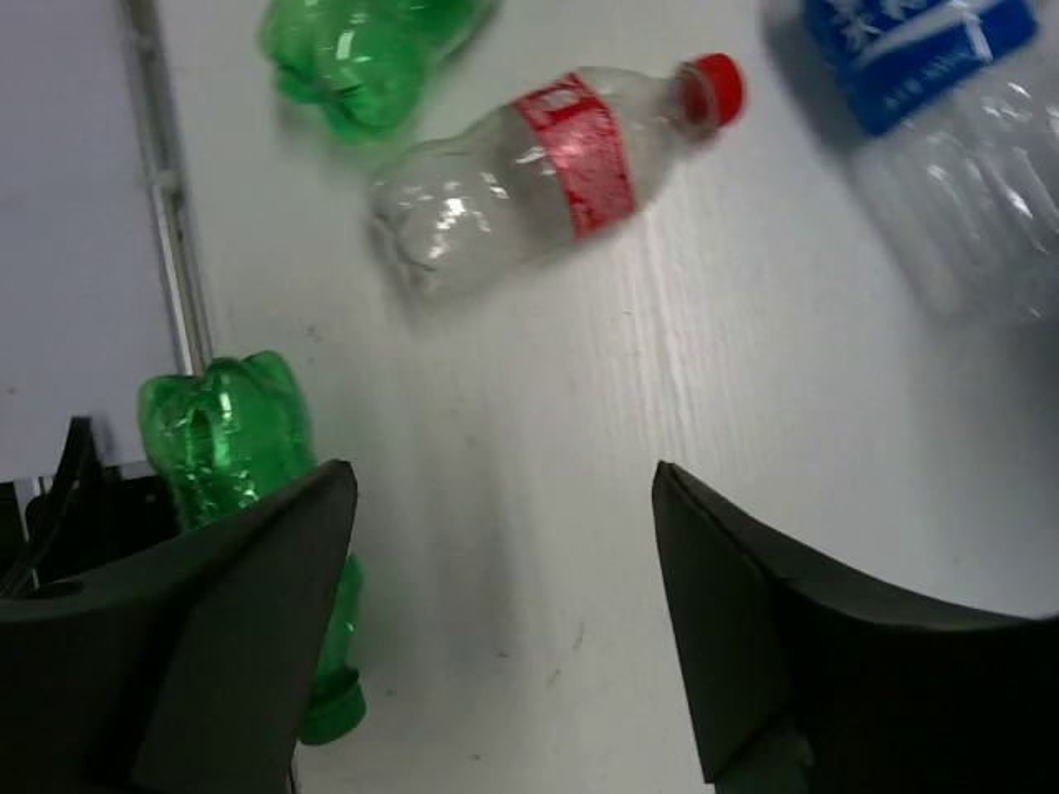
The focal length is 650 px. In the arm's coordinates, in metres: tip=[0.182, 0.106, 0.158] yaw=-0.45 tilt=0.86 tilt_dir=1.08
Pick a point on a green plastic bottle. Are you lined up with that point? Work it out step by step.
Green plastic bottle: at (358, 58)
Where the gripper would land if it went straight down: (501, 435)
Error right in the image ≈ -0.052 m
Error up in the image ≈ 0.138 m
Image right, in the arm's axes = (cos(yaw), sin(yaw)) = (cos(-0.45), sin(-0.45)) = (0.900, -0.435)
Image up, in the arm's axes = (-sin(yaw), cos(yaw)) = (0.435, 0.900)
Move = error right · image right + error up · image up = -0.052 · (0.900, -0.435) + 0.138 · (0.435, 0.900) = (0.013, 0.147) m
New position = tip + move = (0.182, 0.106) + (0.013, 0.147) = (0.195, 0.253) m
Length of the move = √(0.013² + 0.147²) = 0.148 m
Lined up (within 0.02 m)? 0.148 ≥ 0.02, so no
